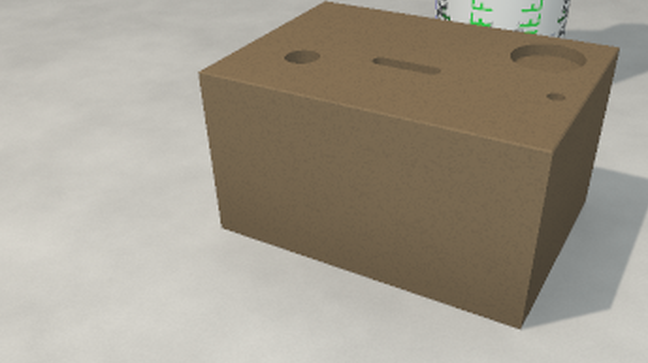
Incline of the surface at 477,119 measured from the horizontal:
0°
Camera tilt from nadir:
58°
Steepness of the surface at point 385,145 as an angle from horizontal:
90°
